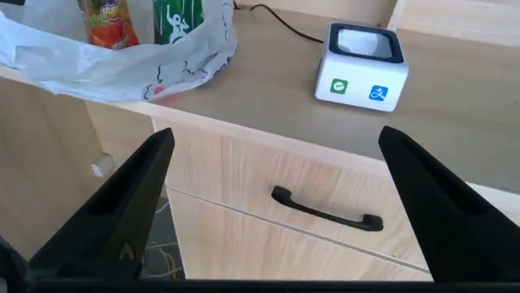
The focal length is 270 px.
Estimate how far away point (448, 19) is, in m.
0.57
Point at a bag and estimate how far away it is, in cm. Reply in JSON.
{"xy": [122, 56], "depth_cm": 22.4}
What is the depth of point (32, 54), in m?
0.21
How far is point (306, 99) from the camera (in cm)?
34.1
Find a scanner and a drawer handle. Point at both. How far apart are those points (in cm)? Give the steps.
Scanner: at (362, 69), depth: about 29.9 cm
Drawer handle: at (326, 213), depth: about 30.4 cm
Difference across the image: about 16.9 cm
Depth difference = 30.4 - 29.9 = 0.5 cm
Distance = sqrt(difference across the image^2 + depth difference^2) = sqrt(16.9^2 + 0.5^2) = 16.9 cm
